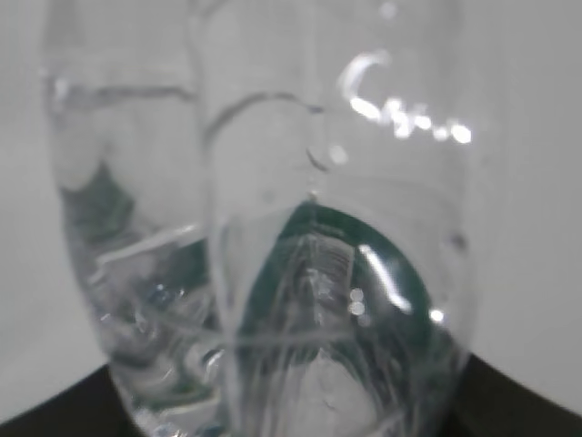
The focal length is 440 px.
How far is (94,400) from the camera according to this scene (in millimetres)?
67

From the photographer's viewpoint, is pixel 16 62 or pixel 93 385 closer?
pixel 93 385

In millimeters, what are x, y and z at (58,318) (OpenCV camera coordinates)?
(-135, 67, 259)

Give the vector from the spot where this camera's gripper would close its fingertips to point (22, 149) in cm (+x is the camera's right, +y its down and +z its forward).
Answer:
(-13.6, -5.2, 10.7)

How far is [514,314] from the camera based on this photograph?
0.912ft

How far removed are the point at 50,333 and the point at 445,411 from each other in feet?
0.82

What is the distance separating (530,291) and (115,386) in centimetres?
27.6

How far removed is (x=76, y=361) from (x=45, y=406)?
24.0cm

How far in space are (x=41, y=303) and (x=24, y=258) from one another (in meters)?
0.03

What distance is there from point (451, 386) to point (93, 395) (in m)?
0.06

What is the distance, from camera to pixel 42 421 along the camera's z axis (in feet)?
0.20

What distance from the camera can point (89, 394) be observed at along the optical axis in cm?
6.9

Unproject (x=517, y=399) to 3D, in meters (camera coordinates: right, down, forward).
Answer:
(0.033, 0.029, 0.067)

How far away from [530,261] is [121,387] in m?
0.28

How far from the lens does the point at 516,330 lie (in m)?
0.28

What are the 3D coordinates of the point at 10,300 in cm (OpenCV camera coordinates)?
(-14.0, 4.9, 22.3)

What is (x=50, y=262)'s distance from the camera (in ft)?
0.82

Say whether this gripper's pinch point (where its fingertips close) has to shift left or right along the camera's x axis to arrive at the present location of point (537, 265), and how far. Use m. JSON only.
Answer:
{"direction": "right", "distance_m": 0.156}

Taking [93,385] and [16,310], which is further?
[16,310]

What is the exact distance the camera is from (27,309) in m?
0.23

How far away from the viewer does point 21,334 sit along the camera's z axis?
0.23m

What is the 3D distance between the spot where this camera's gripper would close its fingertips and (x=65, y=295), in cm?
19.7

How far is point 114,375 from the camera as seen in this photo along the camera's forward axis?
0.07m

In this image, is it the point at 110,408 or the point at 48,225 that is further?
the point at 48,225

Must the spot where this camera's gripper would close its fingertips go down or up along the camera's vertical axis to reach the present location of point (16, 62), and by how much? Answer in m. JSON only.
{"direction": "up", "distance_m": 0.096}
